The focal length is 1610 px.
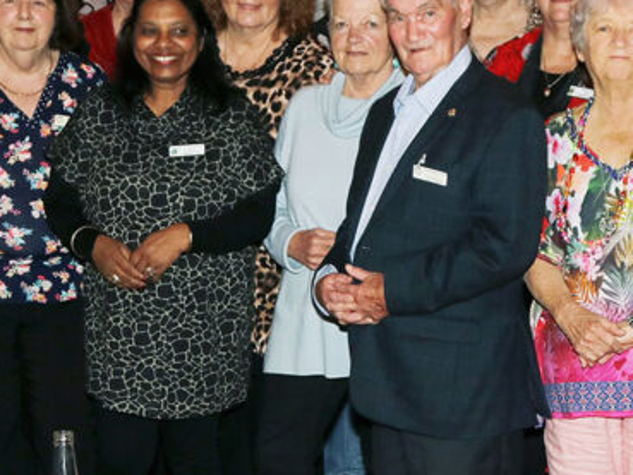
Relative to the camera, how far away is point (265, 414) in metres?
3.63

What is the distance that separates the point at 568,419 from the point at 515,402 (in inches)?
6.2

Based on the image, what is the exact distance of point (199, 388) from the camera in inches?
142

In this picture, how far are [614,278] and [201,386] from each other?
0.97m

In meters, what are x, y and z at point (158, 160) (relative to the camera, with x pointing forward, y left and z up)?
(3.62, 0.35, 0.17)

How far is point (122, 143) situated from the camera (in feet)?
12.0

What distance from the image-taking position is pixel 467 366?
3.20m

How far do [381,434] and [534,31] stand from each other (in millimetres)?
1252

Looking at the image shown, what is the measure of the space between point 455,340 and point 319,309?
15.7 inches

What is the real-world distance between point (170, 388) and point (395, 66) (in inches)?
34.6

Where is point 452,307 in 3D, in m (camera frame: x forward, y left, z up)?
(3.21, -0.27, -0.14)

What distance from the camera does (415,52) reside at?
3.26 metres

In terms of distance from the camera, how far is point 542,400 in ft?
11.1

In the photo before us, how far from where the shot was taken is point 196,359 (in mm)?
3590

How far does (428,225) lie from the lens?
321 centimetres

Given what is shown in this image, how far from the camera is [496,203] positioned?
3147 mm

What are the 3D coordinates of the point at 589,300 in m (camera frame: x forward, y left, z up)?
(3.24, -0.55, -0.13)

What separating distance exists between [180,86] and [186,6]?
18 centimetres
